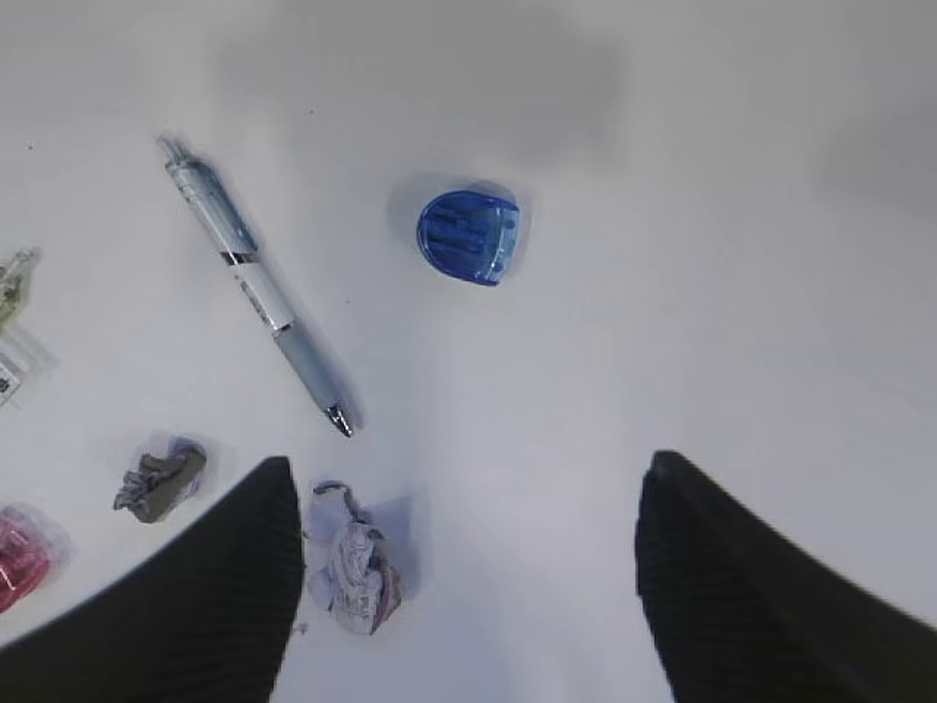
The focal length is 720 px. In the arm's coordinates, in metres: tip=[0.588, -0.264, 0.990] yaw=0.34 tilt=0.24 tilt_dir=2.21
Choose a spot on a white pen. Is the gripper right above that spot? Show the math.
White pen: at (196, 182)
Spot straight below the gripper: (486, 293)
Offset right in the image: about -0.123 m
Offset up in the image: about 0.047 m
Image right, in the arm's axes = (cos(yaw), sin(yaw)) = (cos(0.34), sin(0.34)) = (0.943, 0.333)
Image up, in the arm's axes = (-sin(yaw), cos(yaw)) = (-0.333, 0.943)
Move = offset right * image right + offset up * image up = -0.123 * (0.943, 0.333) + 0.047 * (-0.333, 0.943) = (-0.132, 0.003) m
New position = tip + move = (0.588, -0.264) + (-0.132, 0.003) = (0.456, -0.261) m
Length of the move = sqrt((-0.132)^2 + 0.003^2) = 0.132 m
Lined up (within 0.02 m)? 0.132 >= 0.02, so no
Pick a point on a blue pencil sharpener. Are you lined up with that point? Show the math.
Blue pencil sharpener: at (466, 230)
Spot straight below the gripper: (486, 293)
Offset right in the image: about -0.008 m
Offset up in the image: about 0.028 m
Image right, in the arm's axes = (cos(yaw), sin(yaw)) = (cos(0.34), sin(0.34)) = (0.943, 0.333)
Image up, in the arm's axes = (-sin(yaw), cos(yaw)) = (-0.333, 0.943)
Move = offset right * image right + offset up * image up = -0.008 * (0.943, 0.333) + 0.028 * (-0.333, 0.943) = (-0.017, 0.024) m
New position = tip + move = (0.588, -0.264) + (-0.017, 0.024) = (0.571, -0.240) m
Length of the move = sqrt((-0.017)^2 + 0.024^2) = 0.029 m
Lined up (within 0.02 m)? 0.029 >= 0.02, so no
